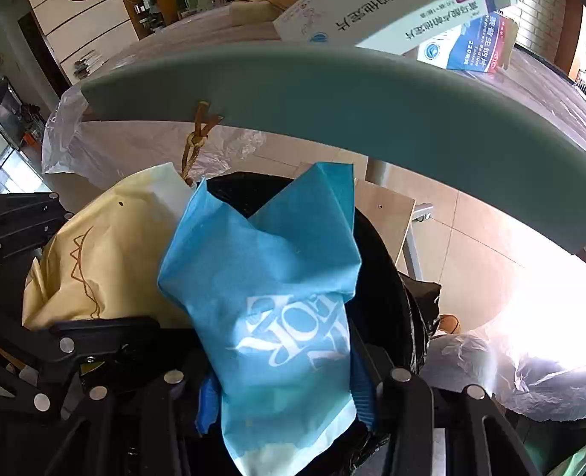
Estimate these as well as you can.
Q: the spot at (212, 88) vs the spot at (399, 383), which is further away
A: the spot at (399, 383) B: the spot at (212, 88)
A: B: the spot at (212, 88)
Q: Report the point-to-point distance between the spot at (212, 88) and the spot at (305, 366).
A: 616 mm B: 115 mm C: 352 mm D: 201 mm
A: B: 115 mm
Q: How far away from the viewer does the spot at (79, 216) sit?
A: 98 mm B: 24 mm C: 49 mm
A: A: 98 mm
